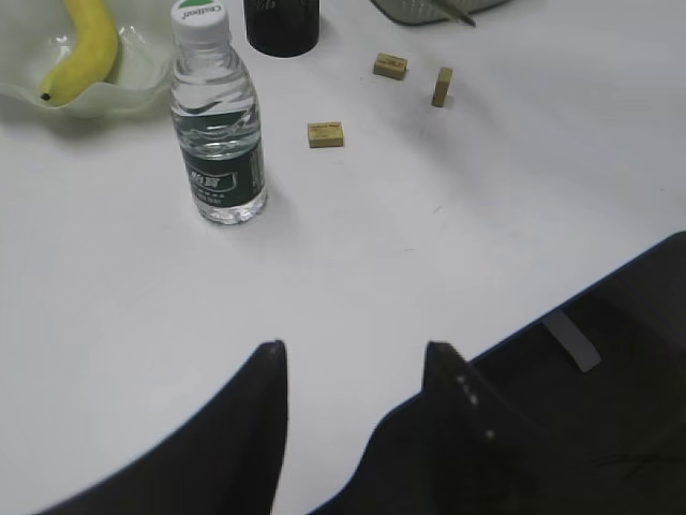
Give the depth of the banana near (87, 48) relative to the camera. Its depth is about 0.480 m.
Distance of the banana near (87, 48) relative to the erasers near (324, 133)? 0.227 m
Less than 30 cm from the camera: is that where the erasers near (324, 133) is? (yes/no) no
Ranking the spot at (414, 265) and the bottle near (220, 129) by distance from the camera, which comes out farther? The spot at (414, 265).
